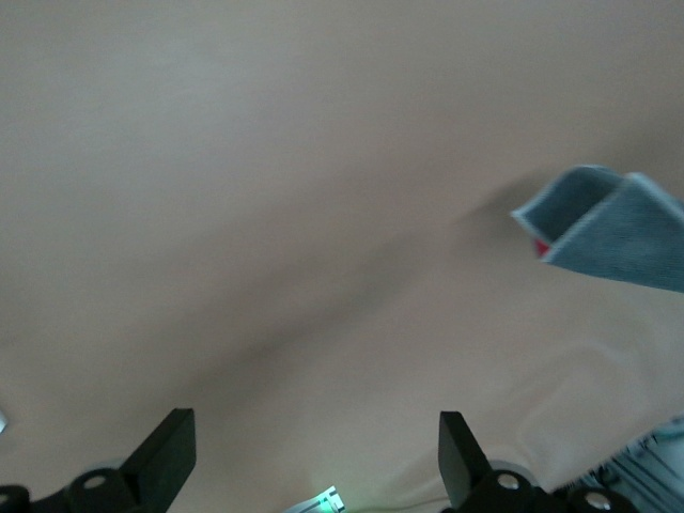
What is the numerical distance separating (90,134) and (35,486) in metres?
0.45

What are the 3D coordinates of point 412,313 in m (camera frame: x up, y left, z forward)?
(-0.077, -0.097, 0.605)

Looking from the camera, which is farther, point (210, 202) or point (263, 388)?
point (263, 388)

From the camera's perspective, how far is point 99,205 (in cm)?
45.7

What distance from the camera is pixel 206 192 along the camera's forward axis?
484mm

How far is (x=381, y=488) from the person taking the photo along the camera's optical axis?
683 millimetres

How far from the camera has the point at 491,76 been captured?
53.8 centimetres

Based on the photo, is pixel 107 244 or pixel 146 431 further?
pixel 146 431

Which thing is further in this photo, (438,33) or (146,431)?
(146,431)

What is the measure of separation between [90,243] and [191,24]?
264mm

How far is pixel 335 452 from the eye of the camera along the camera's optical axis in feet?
2.09

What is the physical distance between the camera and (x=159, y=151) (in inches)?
18.05

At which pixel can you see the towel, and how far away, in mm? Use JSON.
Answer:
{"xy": [609, 231], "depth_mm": 438}

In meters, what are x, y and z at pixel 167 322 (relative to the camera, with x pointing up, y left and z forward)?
(-0.076, 0.221, 0.513)

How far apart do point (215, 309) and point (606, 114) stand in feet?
2.03

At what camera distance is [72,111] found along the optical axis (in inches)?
16.77

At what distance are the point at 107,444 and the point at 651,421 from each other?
97.8cm

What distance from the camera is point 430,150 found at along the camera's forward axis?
0.54 metres
